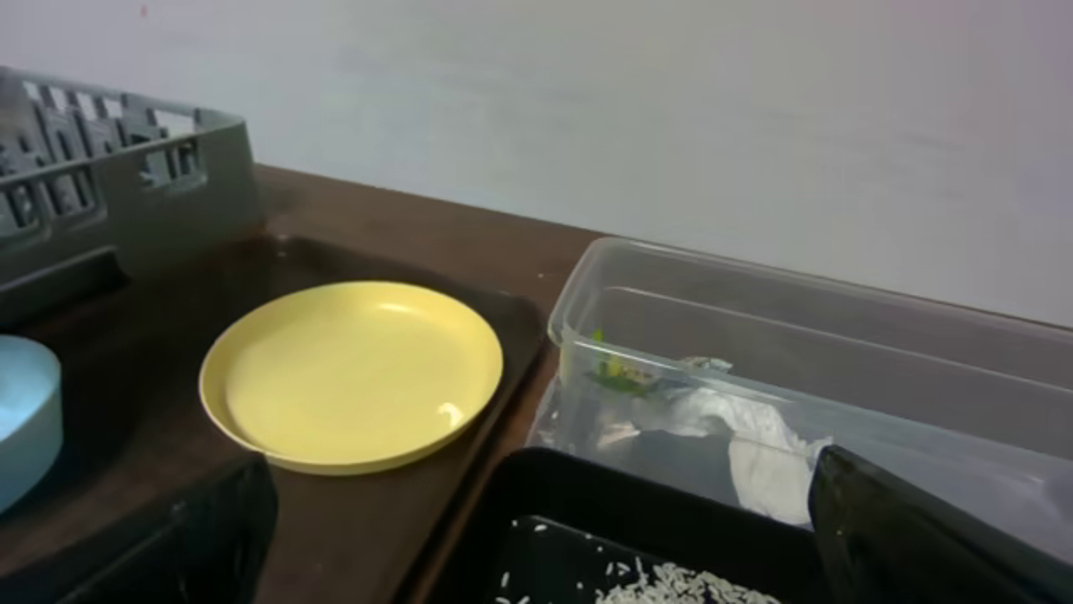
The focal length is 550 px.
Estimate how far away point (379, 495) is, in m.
0.288
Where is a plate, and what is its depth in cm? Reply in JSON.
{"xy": [352, 374], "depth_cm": 36.3}
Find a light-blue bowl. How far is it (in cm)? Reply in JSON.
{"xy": [31, 418], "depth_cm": 24.5}
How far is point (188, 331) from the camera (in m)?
0.391
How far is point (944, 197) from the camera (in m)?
0.505
